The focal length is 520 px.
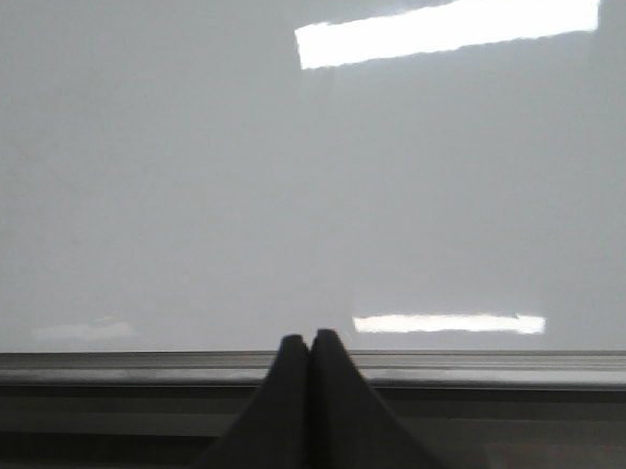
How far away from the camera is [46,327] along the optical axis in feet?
1.191

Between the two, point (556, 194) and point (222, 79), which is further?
point (222, 79)

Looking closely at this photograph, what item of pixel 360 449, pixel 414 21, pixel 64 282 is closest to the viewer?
pixel 360 449

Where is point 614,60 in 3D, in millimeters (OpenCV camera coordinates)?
(178, -103, 311)

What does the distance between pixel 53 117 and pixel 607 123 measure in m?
0.379

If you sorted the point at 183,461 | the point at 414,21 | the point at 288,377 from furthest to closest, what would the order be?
the point at 183,461, the point at 414,21, the point at 288,377

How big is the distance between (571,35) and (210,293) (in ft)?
0.904

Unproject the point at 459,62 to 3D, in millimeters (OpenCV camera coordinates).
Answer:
(92, -109, 330)

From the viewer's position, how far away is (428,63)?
13.19 inches

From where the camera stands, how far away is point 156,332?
34.6 cm

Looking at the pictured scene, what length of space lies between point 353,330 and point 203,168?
15.1cm

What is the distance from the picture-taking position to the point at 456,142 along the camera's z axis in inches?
12.78

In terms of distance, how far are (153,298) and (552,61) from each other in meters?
0.295

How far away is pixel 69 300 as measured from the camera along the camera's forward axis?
364 mm

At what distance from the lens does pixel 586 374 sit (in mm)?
288

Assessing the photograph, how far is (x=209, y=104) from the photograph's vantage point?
369 mm

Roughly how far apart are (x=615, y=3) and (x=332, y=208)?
0.687 feet

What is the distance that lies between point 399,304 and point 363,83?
14.6cm

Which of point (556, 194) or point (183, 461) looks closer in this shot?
point (556, 194)

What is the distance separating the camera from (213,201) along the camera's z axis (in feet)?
1.168

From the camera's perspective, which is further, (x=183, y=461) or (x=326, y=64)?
(x=183, y=461)

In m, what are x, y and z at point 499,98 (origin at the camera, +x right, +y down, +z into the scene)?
(0.115, -0.084, 0.322)

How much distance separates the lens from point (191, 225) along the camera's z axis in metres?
0.356
